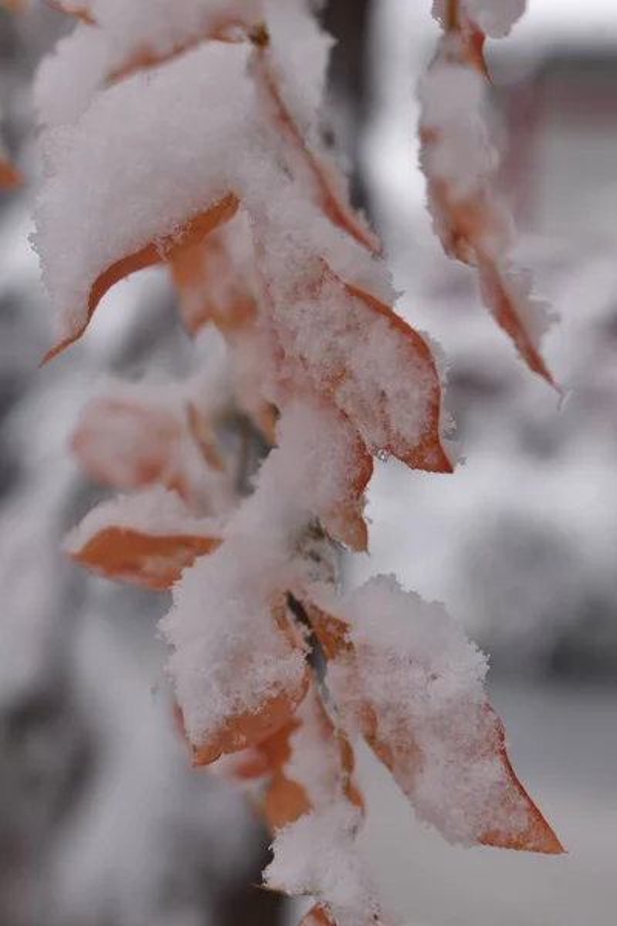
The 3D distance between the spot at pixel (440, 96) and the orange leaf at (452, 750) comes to 13cm.
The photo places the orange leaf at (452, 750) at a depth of 29cm.
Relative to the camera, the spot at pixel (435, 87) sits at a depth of 33cm.
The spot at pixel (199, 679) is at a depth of 30cm.
